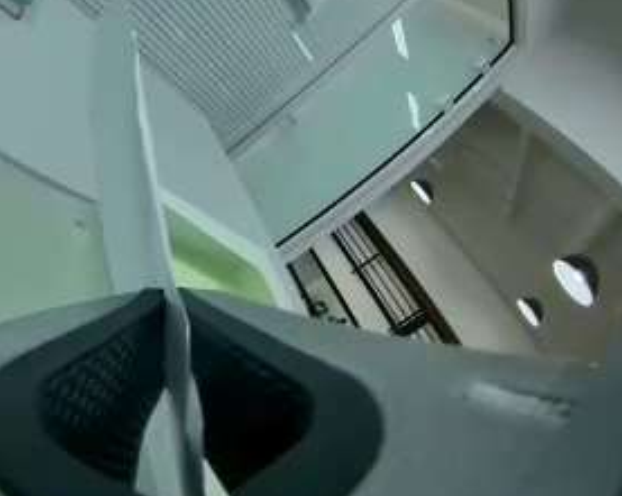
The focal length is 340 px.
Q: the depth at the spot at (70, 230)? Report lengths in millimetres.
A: Seen from the camera, the spot at (70, 230) lies at a depth of 233 mm.
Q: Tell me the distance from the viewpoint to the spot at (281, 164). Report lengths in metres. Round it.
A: The spot at (281, 164) appears at a camera distance of 1.86 m.
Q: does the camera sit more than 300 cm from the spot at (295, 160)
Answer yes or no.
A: No.
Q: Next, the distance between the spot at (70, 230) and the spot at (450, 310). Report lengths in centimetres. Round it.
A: The actual distance between the spot at (70, 230) and the spot at (450, 310) is close to 646 cm.
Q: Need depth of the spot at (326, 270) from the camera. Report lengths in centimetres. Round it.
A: The camera sees the spot at (326, 270) at a depth of 250 cm.
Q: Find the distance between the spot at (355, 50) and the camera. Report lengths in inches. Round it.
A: The camera is separated from the spot at (355, 50) by 47 in.
